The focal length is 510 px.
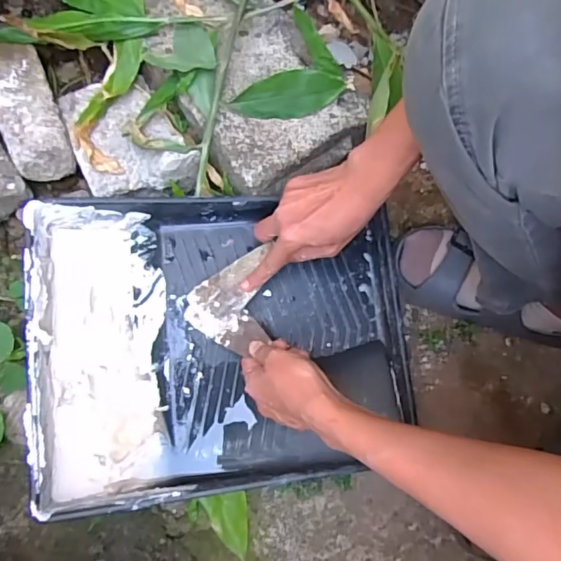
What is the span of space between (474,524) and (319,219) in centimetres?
26.6

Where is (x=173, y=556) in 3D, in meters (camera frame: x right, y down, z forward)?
(-0.102, 0.263, 0.485)

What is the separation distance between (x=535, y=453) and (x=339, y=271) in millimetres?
298

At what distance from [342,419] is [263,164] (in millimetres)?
277

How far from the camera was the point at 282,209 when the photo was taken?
46.3 cm

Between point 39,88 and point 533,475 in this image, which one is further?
point 39,88

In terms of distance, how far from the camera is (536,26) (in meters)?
0.218

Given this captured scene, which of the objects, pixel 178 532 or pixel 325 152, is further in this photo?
pixel 325 152

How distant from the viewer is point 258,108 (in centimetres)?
53.6

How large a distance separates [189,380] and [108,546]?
0.168 meters

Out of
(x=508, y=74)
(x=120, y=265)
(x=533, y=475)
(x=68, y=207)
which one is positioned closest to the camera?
(x=508, y=74)

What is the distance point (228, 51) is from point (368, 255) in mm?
269

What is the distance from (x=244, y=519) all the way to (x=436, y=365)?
263 millimetres

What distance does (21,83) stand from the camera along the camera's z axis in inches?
21.75

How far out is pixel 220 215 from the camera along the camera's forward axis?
536mm

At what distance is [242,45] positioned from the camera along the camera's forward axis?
572 mm

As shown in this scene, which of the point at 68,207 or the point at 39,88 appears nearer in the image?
the point at 68,207

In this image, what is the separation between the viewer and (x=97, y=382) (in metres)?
0.501

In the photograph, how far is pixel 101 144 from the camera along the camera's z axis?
562 mm

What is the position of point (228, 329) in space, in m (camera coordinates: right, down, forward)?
(-0.052, 0.049, 0.510)

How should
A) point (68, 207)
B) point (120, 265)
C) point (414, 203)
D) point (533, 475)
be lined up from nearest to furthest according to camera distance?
point (533, 475)
point (68, 207)
point (120, 265)
point (414, 203)

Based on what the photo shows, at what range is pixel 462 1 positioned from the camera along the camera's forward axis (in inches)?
9.35

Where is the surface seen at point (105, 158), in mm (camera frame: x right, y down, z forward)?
(-188, -131, 552)
